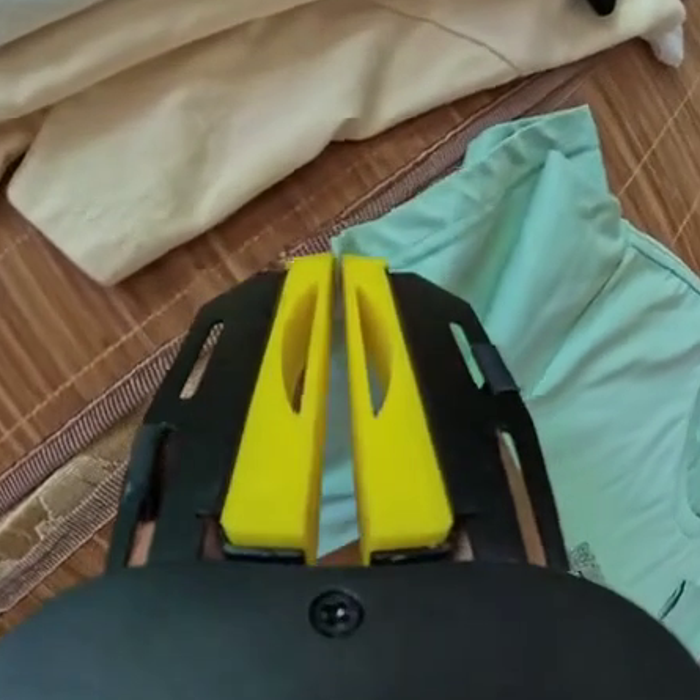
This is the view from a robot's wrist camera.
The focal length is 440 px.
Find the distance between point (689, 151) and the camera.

9.6 in

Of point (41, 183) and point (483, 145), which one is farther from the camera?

point (483, 145)

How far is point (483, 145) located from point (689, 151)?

8.0 in

